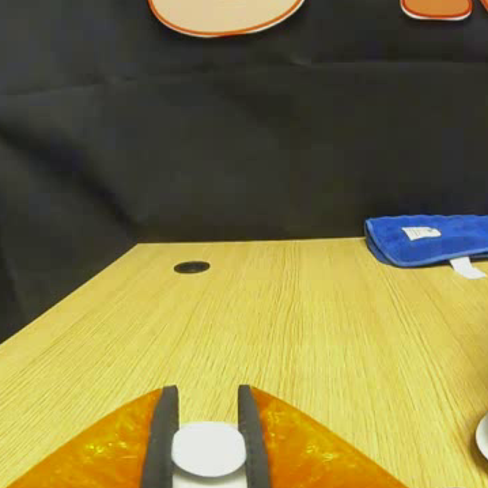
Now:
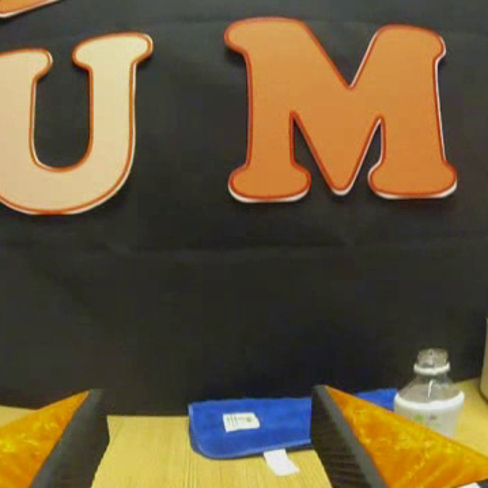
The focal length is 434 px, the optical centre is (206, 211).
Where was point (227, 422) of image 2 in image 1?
[409, 233]
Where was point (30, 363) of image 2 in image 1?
[206, 188]
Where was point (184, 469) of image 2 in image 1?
[380, 277]
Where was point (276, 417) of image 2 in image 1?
[454, 229]
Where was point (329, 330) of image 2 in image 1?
out of view
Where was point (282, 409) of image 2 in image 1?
[455, 223]
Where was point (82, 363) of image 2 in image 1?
[261, 180]
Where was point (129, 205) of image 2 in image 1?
[308, 24]
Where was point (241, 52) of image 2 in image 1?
out of view
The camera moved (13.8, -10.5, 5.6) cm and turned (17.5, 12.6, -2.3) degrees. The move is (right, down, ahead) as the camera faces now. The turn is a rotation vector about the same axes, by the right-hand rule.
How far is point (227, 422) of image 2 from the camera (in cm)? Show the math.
In image 1: (409, 233)
Lens distortion: too large to triangulate
Depth by eye ≈ 56.9 cm
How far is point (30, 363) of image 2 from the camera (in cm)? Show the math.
In image 1: (206, 188)
Lens distortion: too large to triangulate
Depth by eye ≈ 61.8 cm
